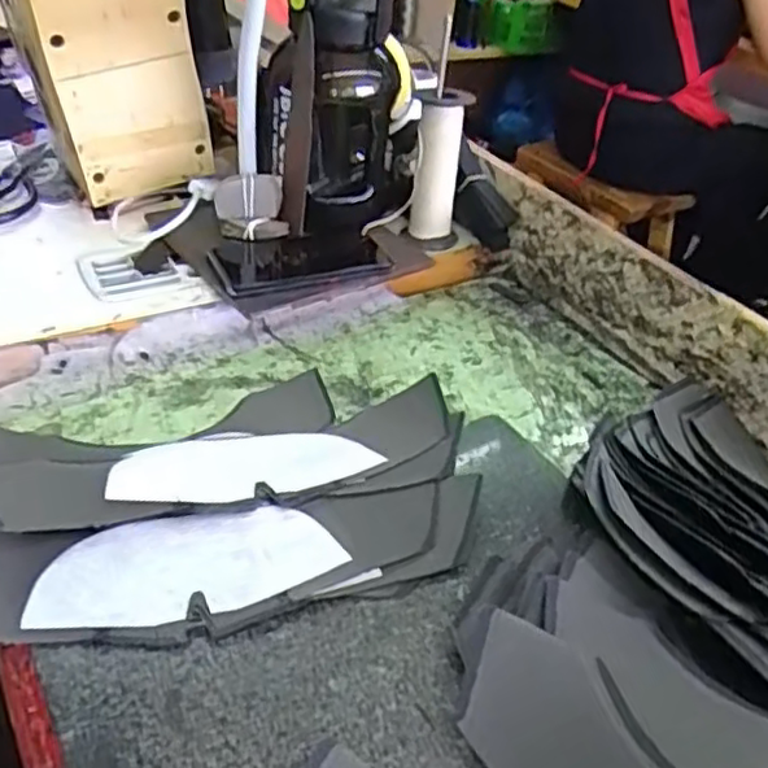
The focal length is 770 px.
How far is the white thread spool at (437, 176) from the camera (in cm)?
74.3
